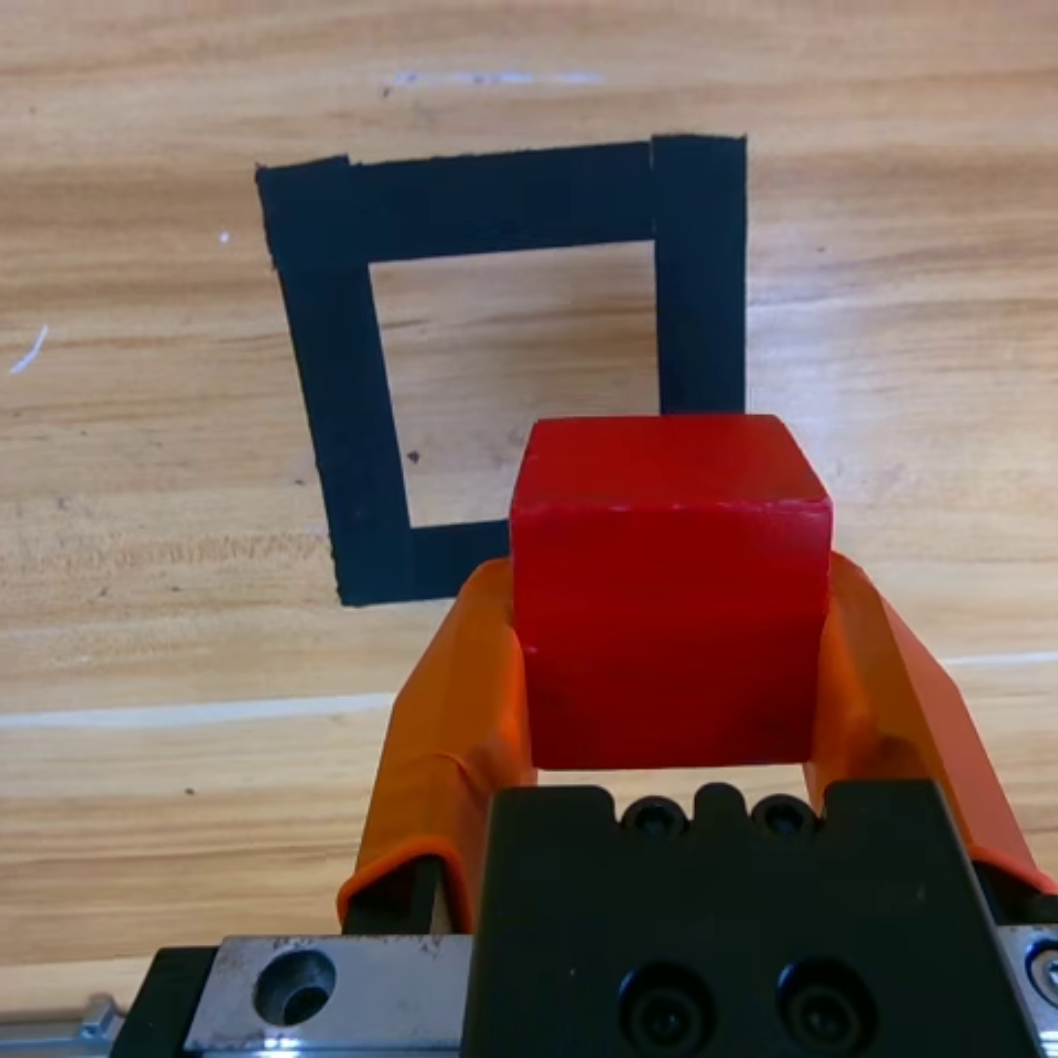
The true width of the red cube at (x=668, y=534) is 0.04 meters.
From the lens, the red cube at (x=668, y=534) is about 0.10 meters away.
